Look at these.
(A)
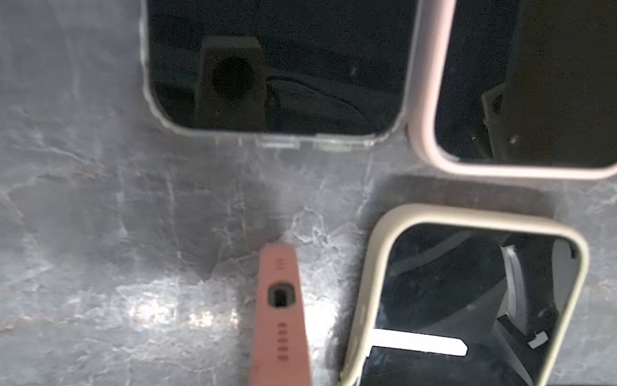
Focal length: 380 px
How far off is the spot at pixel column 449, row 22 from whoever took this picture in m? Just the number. 0.106
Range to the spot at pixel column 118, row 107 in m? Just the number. 0.103
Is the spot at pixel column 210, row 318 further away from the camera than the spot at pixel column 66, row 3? yes
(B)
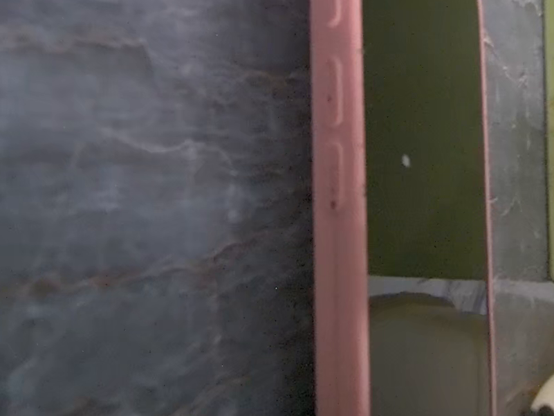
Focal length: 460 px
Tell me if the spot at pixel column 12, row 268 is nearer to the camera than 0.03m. no
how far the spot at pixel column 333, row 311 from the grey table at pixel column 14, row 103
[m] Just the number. 0.051
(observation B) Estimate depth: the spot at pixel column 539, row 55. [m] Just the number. 0.180
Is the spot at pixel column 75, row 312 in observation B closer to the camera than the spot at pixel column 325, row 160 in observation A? yes
